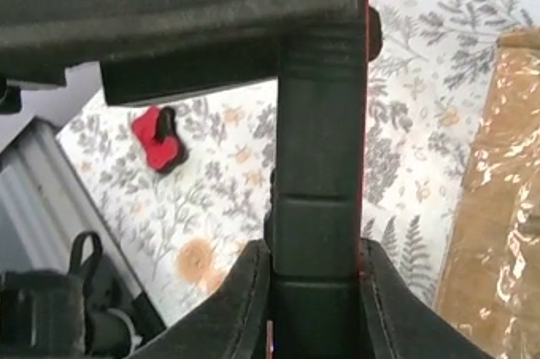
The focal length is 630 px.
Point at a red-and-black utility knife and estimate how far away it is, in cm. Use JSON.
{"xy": [321, 62], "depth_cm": 11.3}
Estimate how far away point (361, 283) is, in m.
0.12
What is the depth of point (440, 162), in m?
0.50
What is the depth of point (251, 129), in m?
0.59
